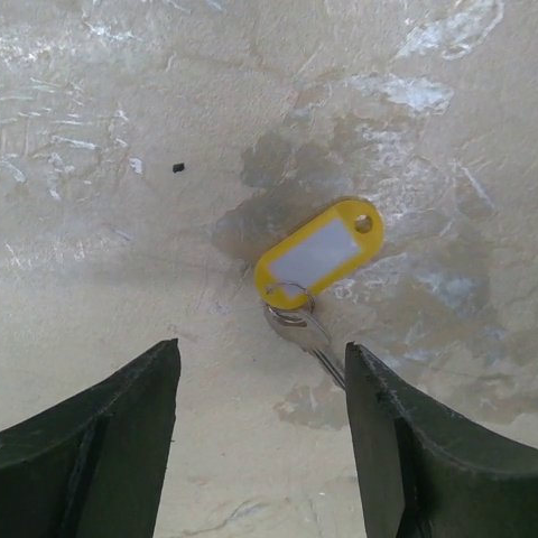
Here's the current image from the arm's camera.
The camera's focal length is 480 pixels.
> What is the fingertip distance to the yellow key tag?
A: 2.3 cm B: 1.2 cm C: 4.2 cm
C
